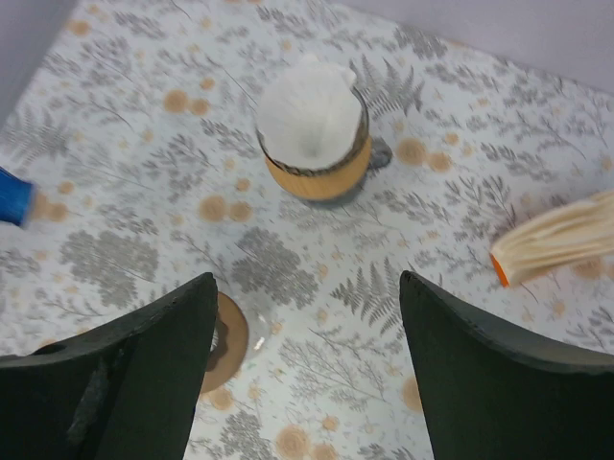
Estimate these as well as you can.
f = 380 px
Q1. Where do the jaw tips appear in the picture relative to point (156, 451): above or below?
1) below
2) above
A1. 2

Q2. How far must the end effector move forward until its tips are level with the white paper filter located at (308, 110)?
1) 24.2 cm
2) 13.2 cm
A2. 1

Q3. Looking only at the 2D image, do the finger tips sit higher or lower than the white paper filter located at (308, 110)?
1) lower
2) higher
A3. 1

